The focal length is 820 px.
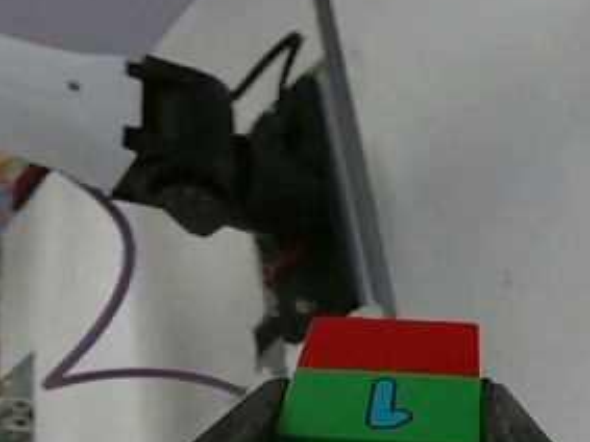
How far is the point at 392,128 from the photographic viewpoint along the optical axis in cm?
55.3

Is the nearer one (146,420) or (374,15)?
(374,15)

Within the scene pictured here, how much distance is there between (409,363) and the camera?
135 mm

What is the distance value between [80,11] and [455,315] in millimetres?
527

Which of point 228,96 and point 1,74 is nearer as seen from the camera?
point 1,74

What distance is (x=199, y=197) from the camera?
0.513 meters

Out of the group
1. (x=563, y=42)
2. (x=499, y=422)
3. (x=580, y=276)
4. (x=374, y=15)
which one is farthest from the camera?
(x=374, y=15)

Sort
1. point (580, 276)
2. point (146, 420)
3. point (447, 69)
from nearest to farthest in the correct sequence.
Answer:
point (580, 276) < point (447, 69) < point (146, 420)

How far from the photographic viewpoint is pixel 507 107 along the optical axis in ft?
1.558

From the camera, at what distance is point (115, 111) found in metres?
0.483

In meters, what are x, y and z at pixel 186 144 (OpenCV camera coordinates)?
(-0.062, -0.044, 0.498)

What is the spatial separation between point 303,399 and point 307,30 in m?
0.553

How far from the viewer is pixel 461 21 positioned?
0.528 meters

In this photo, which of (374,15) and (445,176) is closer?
(445,176)

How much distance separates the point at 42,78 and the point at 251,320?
0.248 m

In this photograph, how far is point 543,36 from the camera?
0.469 m

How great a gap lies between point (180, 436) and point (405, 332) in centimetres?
56.3

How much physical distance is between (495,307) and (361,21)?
10.50 inches

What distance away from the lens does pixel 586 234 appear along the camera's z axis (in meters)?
0.406

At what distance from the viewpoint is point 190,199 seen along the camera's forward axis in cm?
51.4

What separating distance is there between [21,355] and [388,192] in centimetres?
58.8

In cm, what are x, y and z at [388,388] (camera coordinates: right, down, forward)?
(1.5, 2.7, 13.0)

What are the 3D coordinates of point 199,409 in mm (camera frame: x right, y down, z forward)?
(-76, 151, 660)
